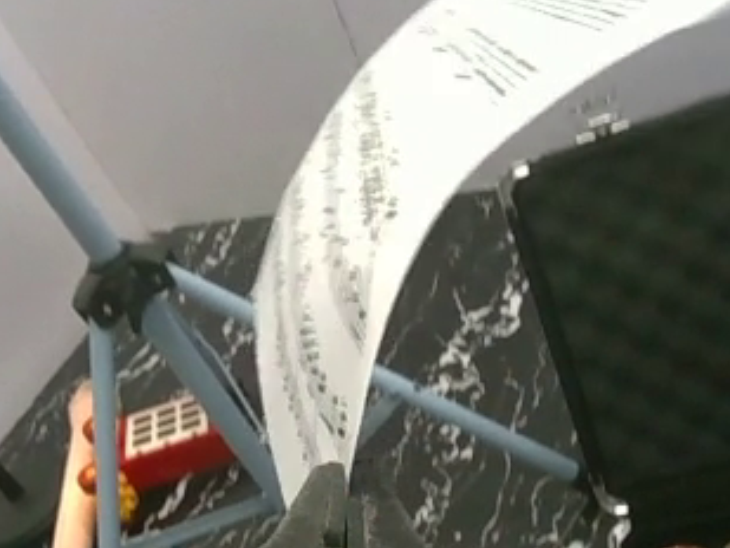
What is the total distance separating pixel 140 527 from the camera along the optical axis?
75.1 cm

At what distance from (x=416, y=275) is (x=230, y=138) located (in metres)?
0.305

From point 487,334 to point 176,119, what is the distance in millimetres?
490

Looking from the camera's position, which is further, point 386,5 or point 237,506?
point 386,5

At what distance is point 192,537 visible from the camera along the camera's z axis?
0.674 m

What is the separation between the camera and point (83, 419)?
0.842m

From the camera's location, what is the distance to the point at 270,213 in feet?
3.611

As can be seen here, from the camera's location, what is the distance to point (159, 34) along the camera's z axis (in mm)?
995

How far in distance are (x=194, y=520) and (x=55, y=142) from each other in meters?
0.610

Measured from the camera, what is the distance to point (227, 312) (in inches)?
21.06

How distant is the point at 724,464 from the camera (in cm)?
51.5

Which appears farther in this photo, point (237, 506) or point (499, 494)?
point (237, 506)

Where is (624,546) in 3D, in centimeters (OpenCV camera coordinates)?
(14.6, 15.3, 50.7)

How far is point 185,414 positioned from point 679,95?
500mm

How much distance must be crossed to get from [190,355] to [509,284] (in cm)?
34.2

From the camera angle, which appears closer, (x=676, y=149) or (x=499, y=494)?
(x=676, y=149)

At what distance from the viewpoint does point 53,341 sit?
108.4 centimetres

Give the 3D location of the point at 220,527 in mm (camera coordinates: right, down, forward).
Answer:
(-112, 197, 704)

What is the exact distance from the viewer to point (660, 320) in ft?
1.656

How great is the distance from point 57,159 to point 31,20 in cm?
63.8

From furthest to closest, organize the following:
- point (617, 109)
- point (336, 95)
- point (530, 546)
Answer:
1. point (336, 95)
2. point (617, 109)
3. point (530, 546)

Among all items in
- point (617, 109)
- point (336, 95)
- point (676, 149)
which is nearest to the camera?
point (676, 149)

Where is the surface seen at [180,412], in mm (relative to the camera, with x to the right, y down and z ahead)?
(-158, 119, 788)
